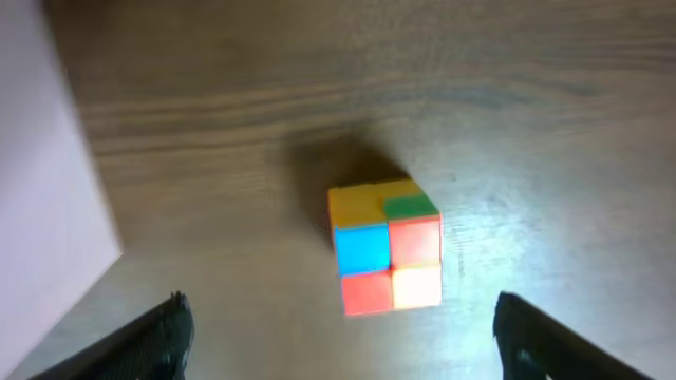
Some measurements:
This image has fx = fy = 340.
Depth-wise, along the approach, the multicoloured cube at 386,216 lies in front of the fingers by 7.2 cm.
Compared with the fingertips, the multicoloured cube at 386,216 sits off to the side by 2.4 cm to the right.
